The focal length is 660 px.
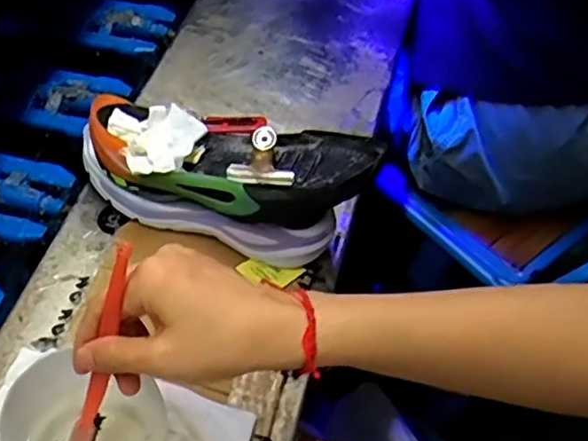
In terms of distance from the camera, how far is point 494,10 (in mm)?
804

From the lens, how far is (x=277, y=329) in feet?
1.087

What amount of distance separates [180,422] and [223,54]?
42.0cm

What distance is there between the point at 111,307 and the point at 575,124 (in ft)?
2.064

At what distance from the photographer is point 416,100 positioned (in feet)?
2.896

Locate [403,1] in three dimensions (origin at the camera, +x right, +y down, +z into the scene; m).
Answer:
(0.128, -0.260, 0.820)

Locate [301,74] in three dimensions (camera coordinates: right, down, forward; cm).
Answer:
(0.6, -15.6, 71.8)

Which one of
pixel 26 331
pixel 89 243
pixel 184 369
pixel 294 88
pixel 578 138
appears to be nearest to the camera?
pixel 184 369

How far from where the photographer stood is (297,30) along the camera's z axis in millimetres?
760

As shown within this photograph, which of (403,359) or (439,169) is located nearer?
(403,359)

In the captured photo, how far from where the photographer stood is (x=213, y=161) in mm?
554

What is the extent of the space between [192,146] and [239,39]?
252 mm

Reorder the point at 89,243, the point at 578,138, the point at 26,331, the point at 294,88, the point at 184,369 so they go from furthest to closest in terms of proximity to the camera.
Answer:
the point at 578,138, the point at 294,88, the point at 89,243, the point at 26,331, the point at 184,369

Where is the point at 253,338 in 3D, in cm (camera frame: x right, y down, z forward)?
(-2.1, 5.9, 32.9)

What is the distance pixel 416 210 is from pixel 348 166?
40.8cm

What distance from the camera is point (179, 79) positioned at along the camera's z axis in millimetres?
687

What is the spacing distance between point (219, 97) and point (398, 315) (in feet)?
1.290

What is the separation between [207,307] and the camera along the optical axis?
0.329m

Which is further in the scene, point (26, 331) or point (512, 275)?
point (512, 275)

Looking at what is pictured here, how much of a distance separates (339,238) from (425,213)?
360 millimetres

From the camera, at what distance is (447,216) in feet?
2.987

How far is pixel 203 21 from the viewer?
754 millimetres
